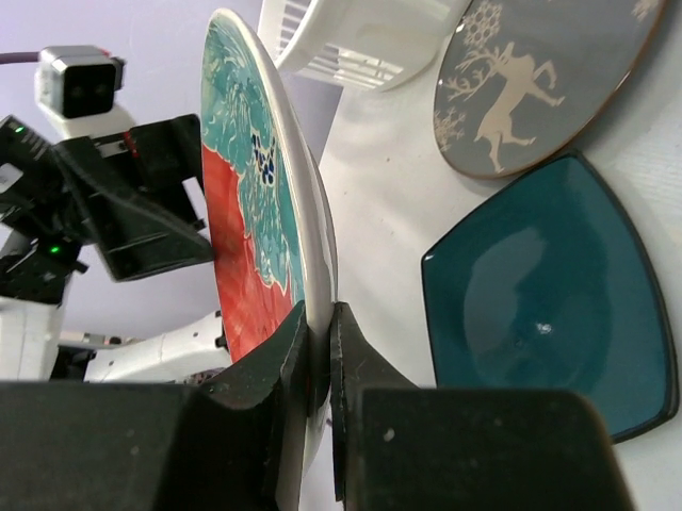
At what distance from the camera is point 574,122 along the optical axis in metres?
0.28

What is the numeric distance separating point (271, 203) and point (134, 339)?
2.542 ft

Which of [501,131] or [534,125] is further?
[501,131]

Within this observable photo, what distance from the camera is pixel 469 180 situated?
389 millimetres

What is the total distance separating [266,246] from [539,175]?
197 mm

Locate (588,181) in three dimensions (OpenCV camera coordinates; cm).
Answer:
(15.2, -4.9, 25.4)

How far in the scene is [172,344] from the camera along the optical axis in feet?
1.72

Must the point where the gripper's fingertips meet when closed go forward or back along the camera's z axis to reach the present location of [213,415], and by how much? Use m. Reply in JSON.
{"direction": "back", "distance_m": 0.112}

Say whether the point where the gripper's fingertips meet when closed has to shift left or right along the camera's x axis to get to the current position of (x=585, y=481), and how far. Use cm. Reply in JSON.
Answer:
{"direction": "right", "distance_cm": 2.4}

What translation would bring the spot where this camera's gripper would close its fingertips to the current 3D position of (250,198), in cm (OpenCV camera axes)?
(-4.4, -5.2, 8.2)

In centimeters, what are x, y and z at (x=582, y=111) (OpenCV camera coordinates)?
(16.1, -10.1, 27.6)

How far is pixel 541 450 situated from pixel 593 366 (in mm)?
246

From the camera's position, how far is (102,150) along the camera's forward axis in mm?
302

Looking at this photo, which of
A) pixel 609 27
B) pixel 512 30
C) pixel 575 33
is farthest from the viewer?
pixel 512 30

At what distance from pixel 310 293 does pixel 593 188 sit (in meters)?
0.21

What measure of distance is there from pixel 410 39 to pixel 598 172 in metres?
0.26

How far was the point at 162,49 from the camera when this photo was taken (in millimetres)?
661

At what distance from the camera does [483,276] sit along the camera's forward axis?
1.084 ft

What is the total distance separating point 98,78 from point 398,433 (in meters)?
0.35

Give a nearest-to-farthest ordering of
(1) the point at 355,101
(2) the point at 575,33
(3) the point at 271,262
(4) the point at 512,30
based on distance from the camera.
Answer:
1. (3) the point at 271,262
2. (2) the point at 575,33
3. (4) the point at 512,30
4. (1) the point at 355,101

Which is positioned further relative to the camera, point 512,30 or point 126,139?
point 512,30

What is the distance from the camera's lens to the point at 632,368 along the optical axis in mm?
215

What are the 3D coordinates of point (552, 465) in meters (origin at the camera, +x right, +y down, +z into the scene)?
(0.016, 0.015, 0.030)

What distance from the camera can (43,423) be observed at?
3.2cm

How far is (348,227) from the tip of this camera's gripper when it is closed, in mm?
469

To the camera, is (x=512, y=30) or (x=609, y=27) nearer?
(x=609, y=27)

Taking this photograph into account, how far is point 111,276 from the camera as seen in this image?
289mm
